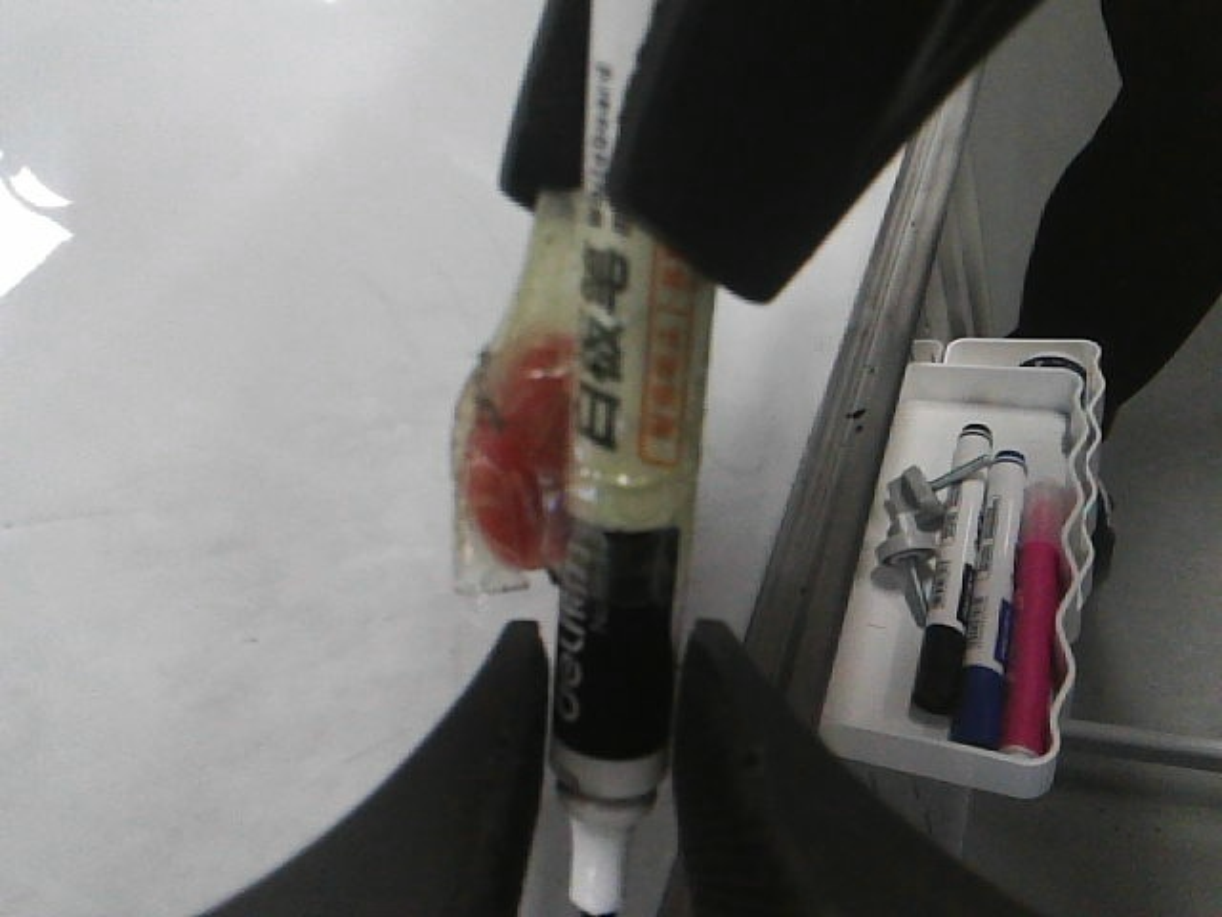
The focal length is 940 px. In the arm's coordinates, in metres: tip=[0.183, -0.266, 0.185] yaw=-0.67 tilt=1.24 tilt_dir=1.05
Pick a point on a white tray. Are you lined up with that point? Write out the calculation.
White tray: at (934, 738)
Where the gripper would land if it went straight down: (608, 688)
Offset right in the image ≈ 0.035 m
Offset up in the image ≈ 0.125 m, after correcting for the viewing angle (in raw pixels, the point is below the landing spot)
Image right, in the arm's axes = (cos(yaw), sin(yaw)) = (cos(-0.67), sin(-0.67)) = (0.784, -0.621)
Image up, in the arm's axes = (-sin(yaw), cos(yaw)) = (0.621, 0.784)
Move = offset right × image right + offset up × image up = 0.035 × (0.784, -0.621) + 0.125 × (0.621, 0.784) = (0.105, 0.076) m
Goal = tip + move = (0.183, -0.266) + (0.105, 0.076) = (0.288, -0.190) m
Length of the move = √(0.105² + 0.076²) = 0.130 m
Lined up (within 0.02 m)? 0.130 ≥ 0.02, so no
